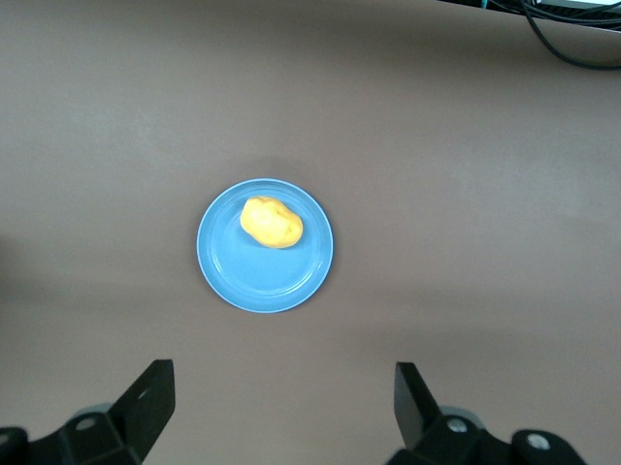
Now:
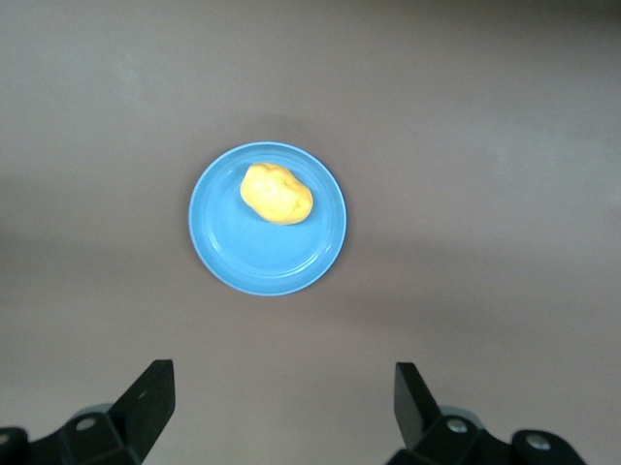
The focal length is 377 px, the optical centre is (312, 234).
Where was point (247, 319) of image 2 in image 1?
[250, 337]
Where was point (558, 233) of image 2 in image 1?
[522, 244]
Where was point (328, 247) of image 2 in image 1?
[318, 267]
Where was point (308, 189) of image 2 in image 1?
[298, 216]
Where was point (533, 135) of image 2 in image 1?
[489, 160]
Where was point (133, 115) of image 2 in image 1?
[148, 163]
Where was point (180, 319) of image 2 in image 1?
[190, 340]
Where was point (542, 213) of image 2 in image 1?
[506, 227]
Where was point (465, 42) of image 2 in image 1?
[422, 88]
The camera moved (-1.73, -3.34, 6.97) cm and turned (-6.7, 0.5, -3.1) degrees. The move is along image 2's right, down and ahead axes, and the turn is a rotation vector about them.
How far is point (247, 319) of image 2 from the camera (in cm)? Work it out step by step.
Match in image 1: (250, 337)
Lens distortion: small
Without the rotation = (250, 337) rotated by (6.7, -0.5, 3.1) degrees = (244, 288)
Shift in y = 288 - 319 = -31 px
Pixels from centre = 288 - 234 = 54 px
Depth = (focal length · move down - pixels from centre · move ahead) / shift = (377 · (-3.34) - 54 · 6.97) / (-31) = (-1259.18 - 376.38) / (-31) = -1635.56 / (-31) = 52.8 cm
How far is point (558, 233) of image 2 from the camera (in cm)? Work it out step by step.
Match in image 1: (522, 244)
Lens distortion: small
Without the rotation = (522, 244) rotated by (6.7, -0.5, 3.1) degrees = (518, 211)
Shift in x = 518 - 558 = -40 px
Pixels from centre = 518 - 312 = 206 px
Depth = (focal length · move right - pixels from centre · move ahead) / shift = (377 · (-1.73) - 206 · 6.97) / (-40) = (-652.21 - 1435.82) / (-40) = -2088.03 / (-40) = 52.2 cm
